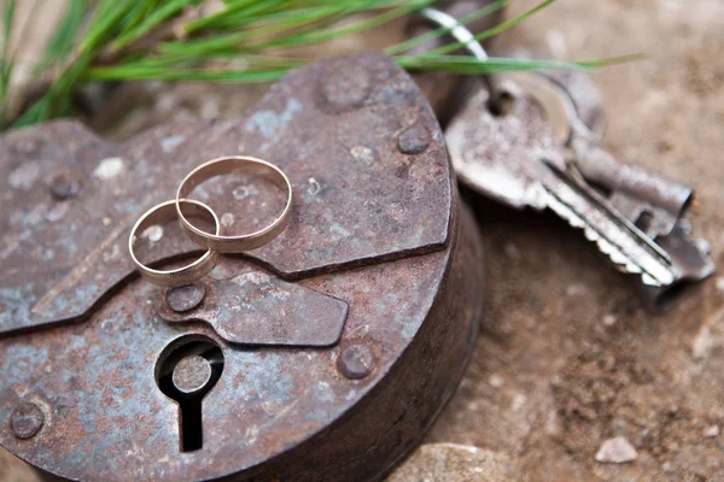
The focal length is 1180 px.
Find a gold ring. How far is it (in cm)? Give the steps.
Pixel: (231, 169)
Edges: (181, 222), (291, 183)
Size in pixels = sqrt((291 - 181)^2 + (222 - 183)^2) = 117 px
True size ≈ 2.1 cm
Depth = focal length * true size / size in pixels = 1180 * 2.1 / 117 = 21.2 cm
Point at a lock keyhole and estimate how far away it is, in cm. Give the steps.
Pixel: (190, 383)
Edges: (187, 451), (191, 338)
Size in pixels = sqrt((191 - 187)^2 + (451 - 338)^2) = 113 px
True size ≈ 2.0 cm
Depth = focal length * true size / size in pixels = 1180 * 2.0 / 113 = 20.9 cm
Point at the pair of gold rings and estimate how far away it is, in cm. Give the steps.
Pixel: (203, 209)
Edges: (139, 270), (280, 170)
Size in pixels = sqrt((280 - 139)^2 + (270 - 170)^2) = 173 px
True size ≈ 3.1 cm
Depth = focal length * true size / size in pixels = 1180 * 3.1 / 173 = 21.1 cm
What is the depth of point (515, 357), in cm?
24.1
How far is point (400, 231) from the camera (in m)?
0.205
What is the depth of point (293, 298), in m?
0.203
